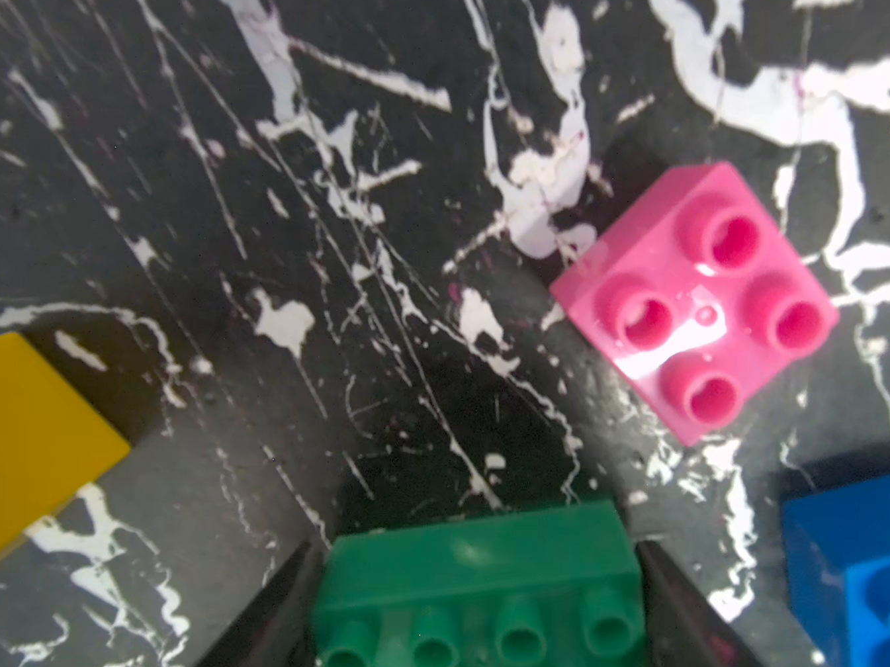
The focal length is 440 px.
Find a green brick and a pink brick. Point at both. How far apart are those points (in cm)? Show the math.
Green brick: pixel (479, 620), depth ≈ 8.3 cm
Pink brick: pixel (695, 298), depth ≈ 6.8 cm
Offset across the image ≈ 6.5 cm
Depth offset = 8.3 - 6.8 = 1.5 cm
Distance = √(offset across the image² + depth offset²) = √(6.5² + 1.5²) = 6.7 cm
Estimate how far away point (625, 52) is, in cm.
7.9
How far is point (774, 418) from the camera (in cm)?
9.6
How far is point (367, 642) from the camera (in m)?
0.081
